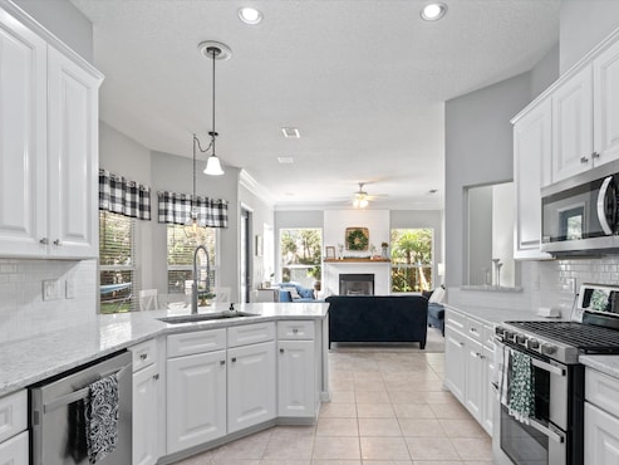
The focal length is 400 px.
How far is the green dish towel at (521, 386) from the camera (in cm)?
195.1
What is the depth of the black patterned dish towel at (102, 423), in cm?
166.1
